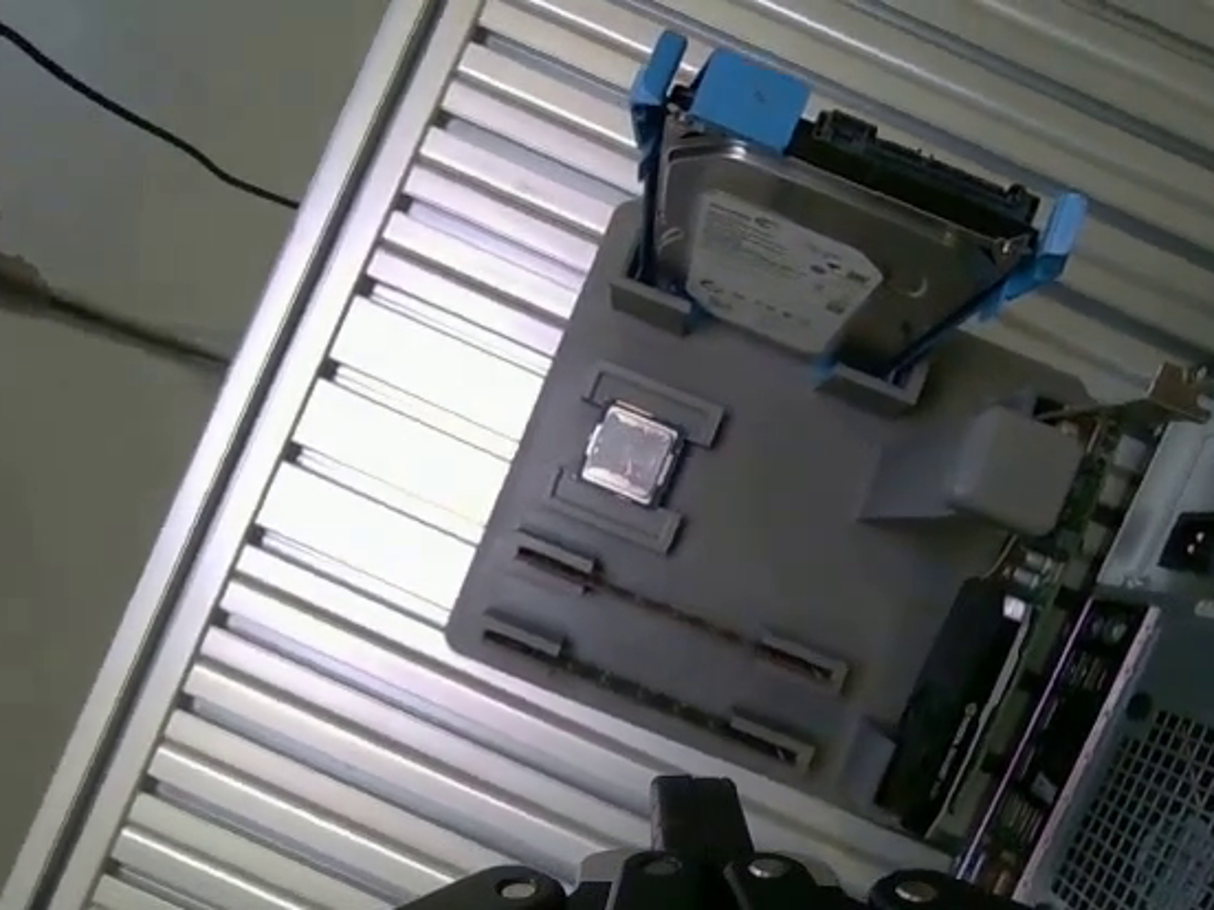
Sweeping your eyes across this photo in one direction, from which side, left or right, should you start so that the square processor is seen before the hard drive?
Left
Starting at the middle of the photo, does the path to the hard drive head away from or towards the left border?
Away from
